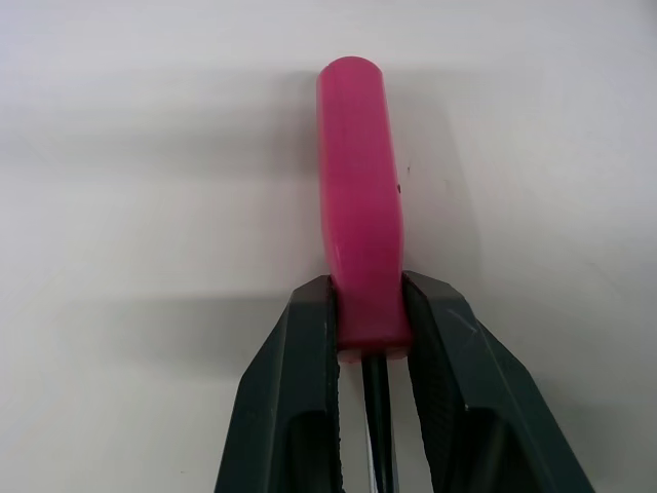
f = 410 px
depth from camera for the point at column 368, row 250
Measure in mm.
~89mm.
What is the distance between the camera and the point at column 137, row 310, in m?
~0.112m.
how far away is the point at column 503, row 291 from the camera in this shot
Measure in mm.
~115mm.
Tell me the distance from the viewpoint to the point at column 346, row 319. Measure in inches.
~3.3in.
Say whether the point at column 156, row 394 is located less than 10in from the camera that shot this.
Yes.
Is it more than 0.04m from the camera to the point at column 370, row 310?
Yes.
